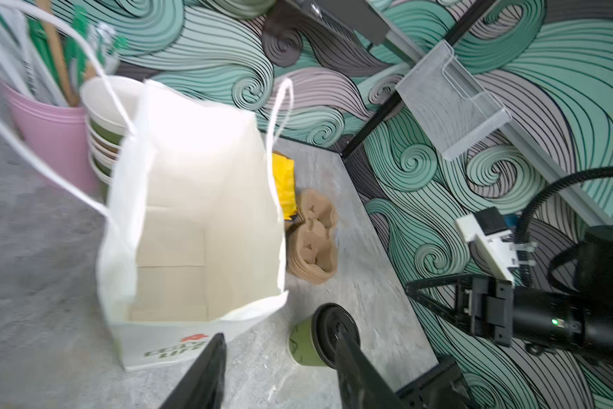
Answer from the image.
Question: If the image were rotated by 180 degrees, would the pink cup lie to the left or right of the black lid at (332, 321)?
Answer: Right

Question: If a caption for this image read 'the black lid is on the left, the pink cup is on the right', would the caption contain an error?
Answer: Yes

